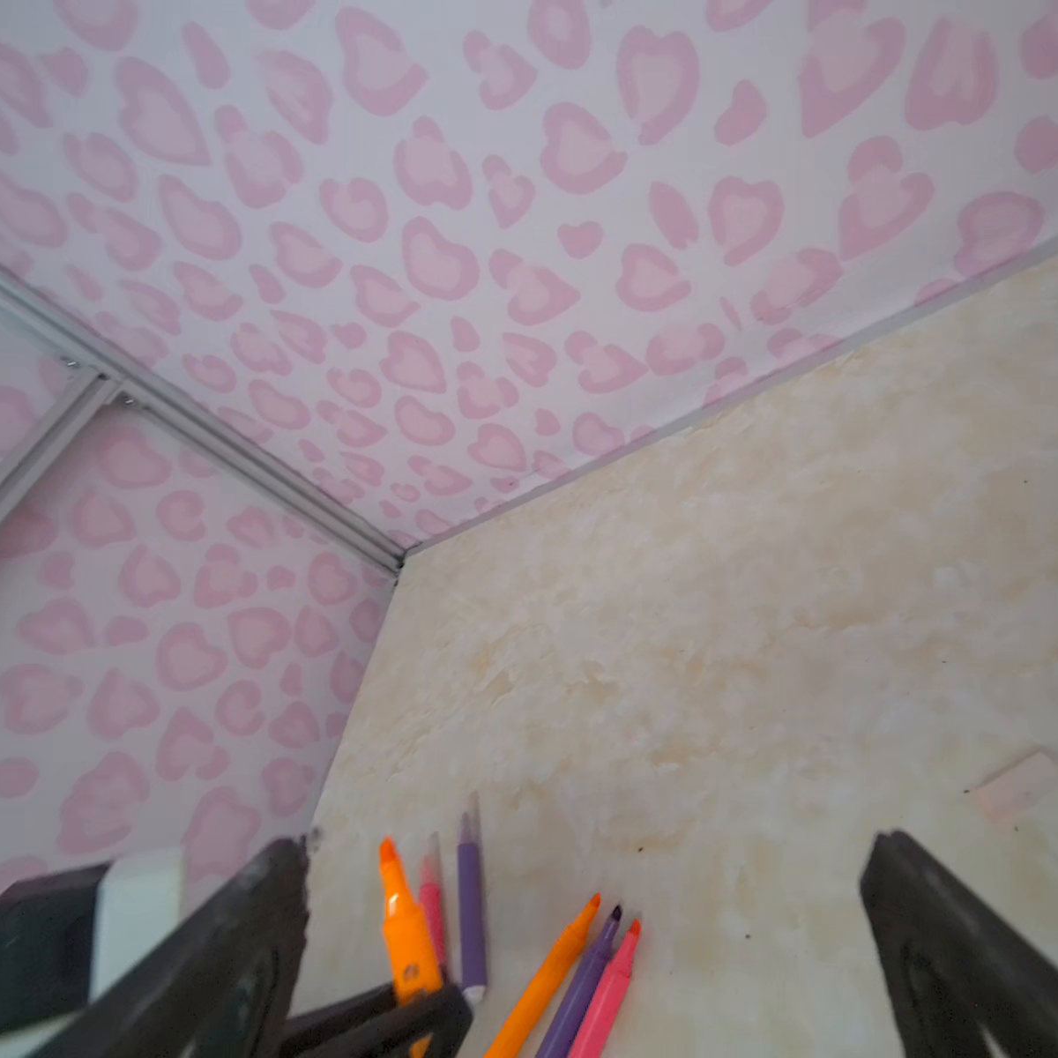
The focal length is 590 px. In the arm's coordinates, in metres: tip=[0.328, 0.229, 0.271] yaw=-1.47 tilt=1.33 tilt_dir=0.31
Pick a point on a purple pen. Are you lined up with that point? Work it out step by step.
Purple pen: pixel (474, 964)
Going straight down, the gripper lands at: (998, 1041)
Offset right in the image: about -0.297 m
Offset up in the image: about 0.060 m
Image right, in the arm's axes = (cos(yaw), sin(yaw)) = (cos(-1.47), sin(-1.47)) = (0.101, -0.995)
Image up, in the arm's axes = (-sin(yaw), cos(yaw)) = (0.995, 0.101)
Move = offset right * image right + offset up * image up = -0.297 * (0.101, -0.995) + 0.060 * (0.995, 0.101) = (0.030, 0.302) m
New position = tip + move = (0.328, 0.229) + (0.030, 0.302) = (0.358, 0.531) m
Length of the move = sqrt(0.030^2 + 0.302^2) = 0.303 m
Lined up (within 0.02 m)? 0.303 >= 0.02, so no
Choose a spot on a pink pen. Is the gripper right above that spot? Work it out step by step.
Pink pen: pixel (615, 982)
Going straight down, the gripper lands at: (998, 1041)
Offset right in the image: about -0.179 m
Offset up in the image: about 0.037 m
Image right, in the arm's axes = (cos(yaw), sin(yaw)) = (cos(-1.47), sin(-1.47)) = (0.101, -0.995)
Image up, in the arm's axes = (-sin(yaw), cos(yaw)) = (0.995, 0.101)
Move = offset right * image right + offset up * image up = -0.179 * (0.101, -0.995) + 0.037 * (0.995, 0.101) = (0.019, 0.182) m
New position = tip + move = (0.328, 0.229) + (0.019, 0.182) = (0.347, 0.411) m
Length of the move = sqrt(0.019^2 + 0.182^2) = 0.183 m
Lined up (within 0.02 m)? 0.183 >= 0.02, so no
